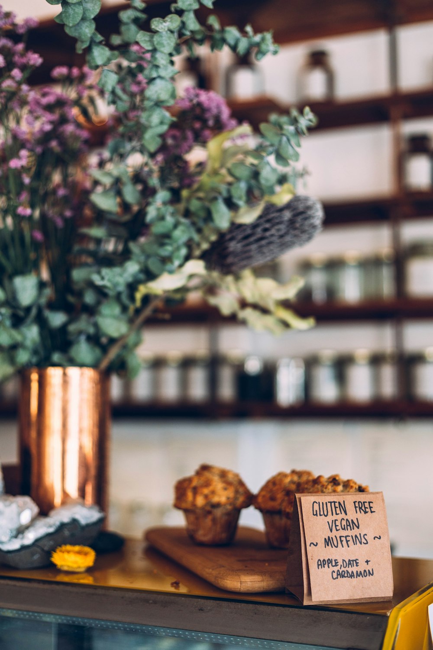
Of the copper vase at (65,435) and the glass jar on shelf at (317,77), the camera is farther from the glass jar on shelf.
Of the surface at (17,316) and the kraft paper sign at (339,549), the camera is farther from the surface at (17,316).
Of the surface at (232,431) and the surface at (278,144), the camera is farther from the surface at (232,431).
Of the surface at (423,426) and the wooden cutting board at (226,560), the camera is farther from the surface at (423,426).
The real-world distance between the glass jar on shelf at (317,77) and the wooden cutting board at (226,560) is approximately six feet.
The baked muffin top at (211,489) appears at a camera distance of four feet.
